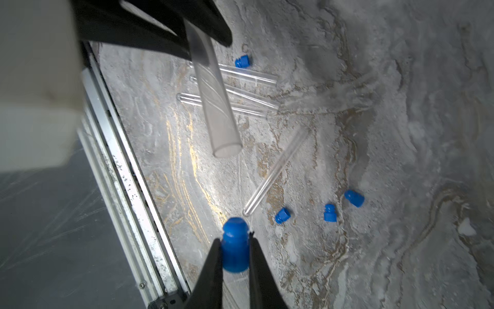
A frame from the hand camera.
Estimate the distance between the camera and the blue stopper. Tell me briefly.
Answer: Around 84mm.
Is the blue stopper's width bigger than 30mm? True or false?
Answer: False
